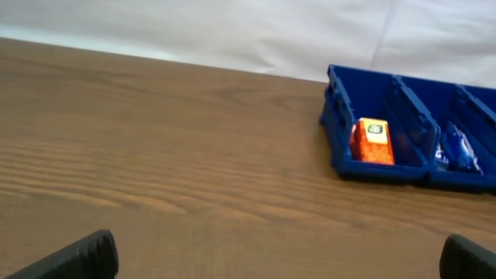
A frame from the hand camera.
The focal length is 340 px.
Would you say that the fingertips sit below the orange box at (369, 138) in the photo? yes
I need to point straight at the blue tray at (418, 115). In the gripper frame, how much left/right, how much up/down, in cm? 15.3 centimetres to the right, 8.6 centimetres down
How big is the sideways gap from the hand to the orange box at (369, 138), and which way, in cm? 9.6 centimetres to the right
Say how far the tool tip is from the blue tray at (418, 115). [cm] 34.7 centimetres
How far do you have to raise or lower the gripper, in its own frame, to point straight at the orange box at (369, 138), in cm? 10.9 centimetres down
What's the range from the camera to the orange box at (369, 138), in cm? 39.1 centimetres
